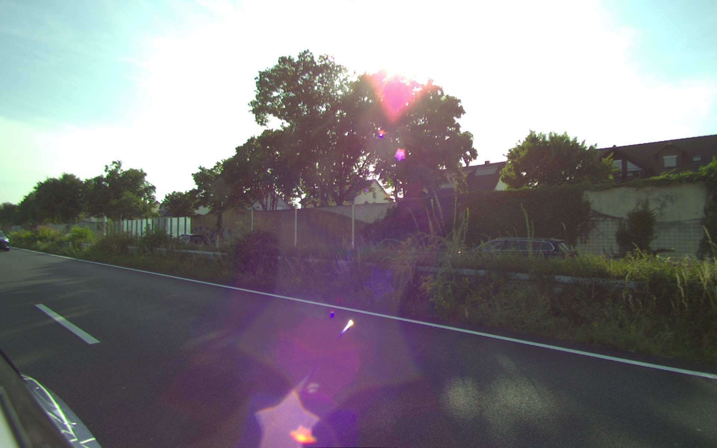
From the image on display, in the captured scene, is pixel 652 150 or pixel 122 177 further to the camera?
pixel 122 177

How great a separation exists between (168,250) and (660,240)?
64.2 ft

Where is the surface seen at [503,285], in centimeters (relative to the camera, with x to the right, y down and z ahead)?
(257, 103, 633)

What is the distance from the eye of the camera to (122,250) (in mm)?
18701

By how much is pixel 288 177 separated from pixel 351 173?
6100 millimetres

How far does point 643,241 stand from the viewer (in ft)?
48.5

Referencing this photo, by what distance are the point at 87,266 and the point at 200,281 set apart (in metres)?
8.95

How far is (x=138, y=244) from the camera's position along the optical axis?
694 inches

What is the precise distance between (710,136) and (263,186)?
41619 mm

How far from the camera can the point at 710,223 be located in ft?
44.6

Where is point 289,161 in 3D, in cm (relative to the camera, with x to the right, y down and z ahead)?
(-536, -497, 3130)

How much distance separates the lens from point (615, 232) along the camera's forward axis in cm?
1546

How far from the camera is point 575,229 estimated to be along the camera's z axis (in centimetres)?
1639

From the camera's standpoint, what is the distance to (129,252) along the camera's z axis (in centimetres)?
1814

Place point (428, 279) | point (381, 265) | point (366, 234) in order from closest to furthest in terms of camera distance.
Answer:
point (428, 279)
point (381, 265)
point (366, 234)

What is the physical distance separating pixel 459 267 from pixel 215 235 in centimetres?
3361

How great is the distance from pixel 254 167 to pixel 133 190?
51106 mm

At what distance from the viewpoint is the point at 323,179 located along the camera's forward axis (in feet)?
111

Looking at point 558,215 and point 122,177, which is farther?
point 122,177

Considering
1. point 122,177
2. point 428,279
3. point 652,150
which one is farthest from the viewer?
point 122,177

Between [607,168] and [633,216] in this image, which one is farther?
[607,168]

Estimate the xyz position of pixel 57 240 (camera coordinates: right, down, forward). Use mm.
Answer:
(-23512, 1402, 29623)

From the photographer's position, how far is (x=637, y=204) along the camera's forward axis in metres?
15.0
